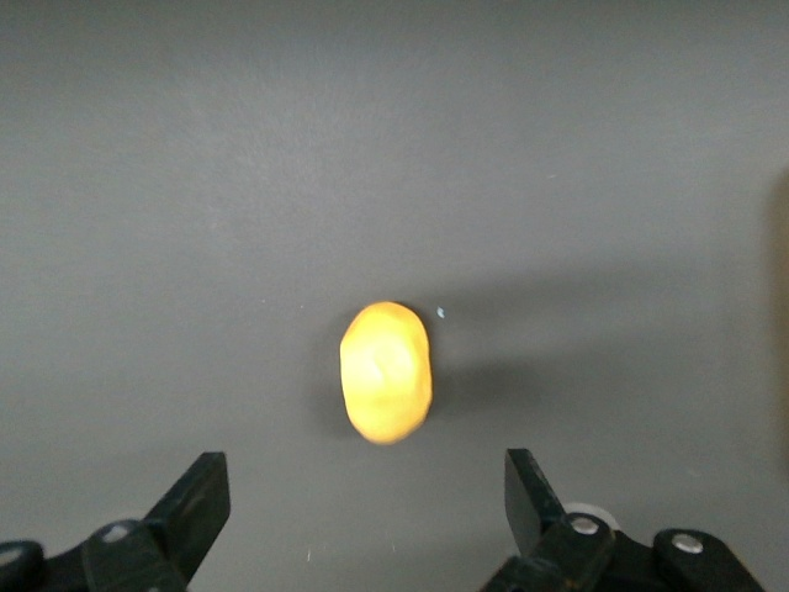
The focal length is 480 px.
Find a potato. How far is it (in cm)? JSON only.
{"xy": [385, 374], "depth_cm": 29.6}
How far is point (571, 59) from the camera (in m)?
0.320
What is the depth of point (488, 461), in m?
0.363
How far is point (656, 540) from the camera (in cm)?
10.1
